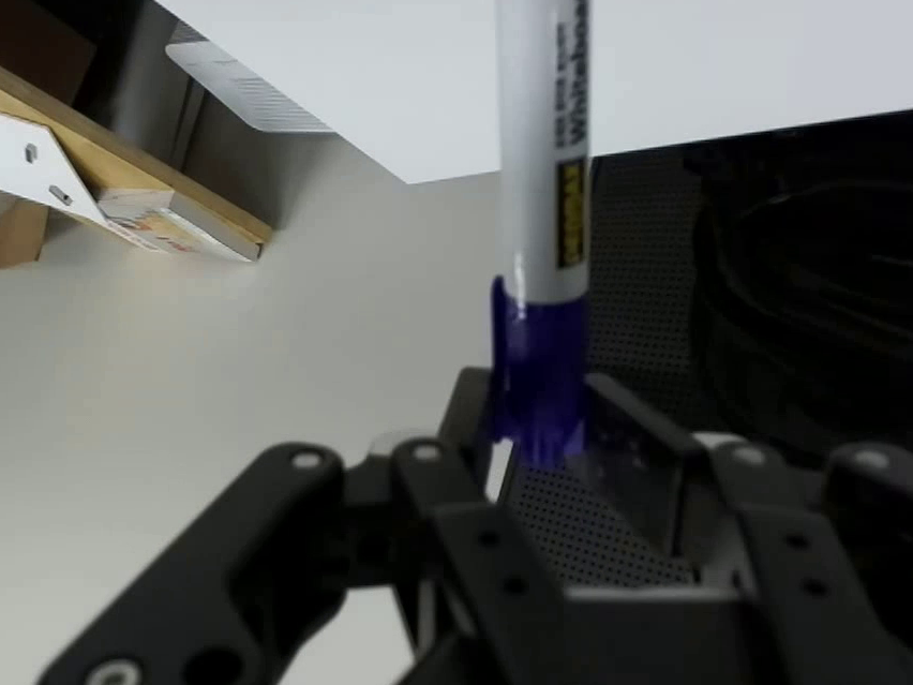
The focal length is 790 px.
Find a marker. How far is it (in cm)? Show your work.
Position in the image: (541, 151)
Endpoints: (501, 199), (590, 200)
Size in the image = √((590 - 501)² + (200 - 199)²) = 89 px
Real size ≈ 1.6 cm
Distance from the camera = focal length · real size / size in the image = 790 · 1.6 / 89 = 14.2 cm
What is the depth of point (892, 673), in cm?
7.3
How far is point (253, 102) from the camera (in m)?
1.335
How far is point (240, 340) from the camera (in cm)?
138.1
